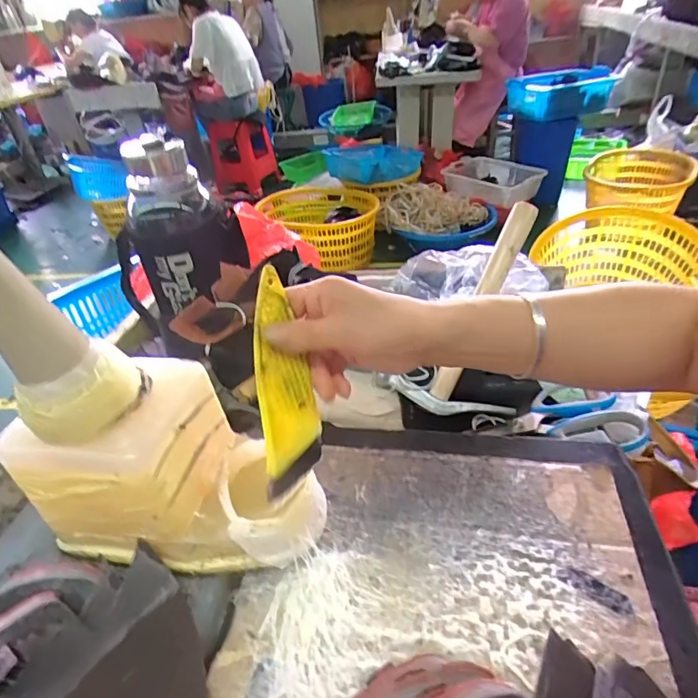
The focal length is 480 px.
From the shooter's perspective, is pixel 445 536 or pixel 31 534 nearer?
pixel 445 536

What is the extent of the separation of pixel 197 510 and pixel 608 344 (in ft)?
1.046

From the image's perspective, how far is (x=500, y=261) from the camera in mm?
508

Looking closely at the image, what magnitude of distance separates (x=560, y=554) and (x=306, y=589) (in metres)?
0.183

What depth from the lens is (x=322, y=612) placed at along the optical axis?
32.1 centimetres

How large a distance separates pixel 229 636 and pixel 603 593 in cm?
25.1

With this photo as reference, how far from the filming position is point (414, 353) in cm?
31.2

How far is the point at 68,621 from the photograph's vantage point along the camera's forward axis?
314 millimetres

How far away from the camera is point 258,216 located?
1.105 meters

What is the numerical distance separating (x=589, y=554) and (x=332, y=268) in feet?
7.161

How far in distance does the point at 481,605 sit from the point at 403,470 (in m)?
0.124

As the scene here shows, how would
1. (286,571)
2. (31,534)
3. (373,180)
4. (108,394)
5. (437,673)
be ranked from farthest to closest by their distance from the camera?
(373,180)
(31,534)
(286,571)
(108,394)
(437,673)

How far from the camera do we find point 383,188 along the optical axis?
2.683 metres

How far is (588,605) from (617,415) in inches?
8.82

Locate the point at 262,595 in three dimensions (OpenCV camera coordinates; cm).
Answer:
(-6.1, 17.4, 33.6)

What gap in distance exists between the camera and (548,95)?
2482 mm

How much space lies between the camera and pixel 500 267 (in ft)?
1.669

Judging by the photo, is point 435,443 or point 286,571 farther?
point 435,443

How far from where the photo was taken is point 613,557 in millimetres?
336

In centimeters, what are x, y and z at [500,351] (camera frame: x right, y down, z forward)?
(10.4, 0.2, 32.8)

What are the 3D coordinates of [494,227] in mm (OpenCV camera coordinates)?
(737, -615, 2420)

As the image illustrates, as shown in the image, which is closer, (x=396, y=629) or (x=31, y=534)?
(x=396, y=629)

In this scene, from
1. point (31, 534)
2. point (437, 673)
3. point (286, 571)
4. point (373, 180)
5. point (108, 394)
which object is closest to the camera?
point (437, 673)
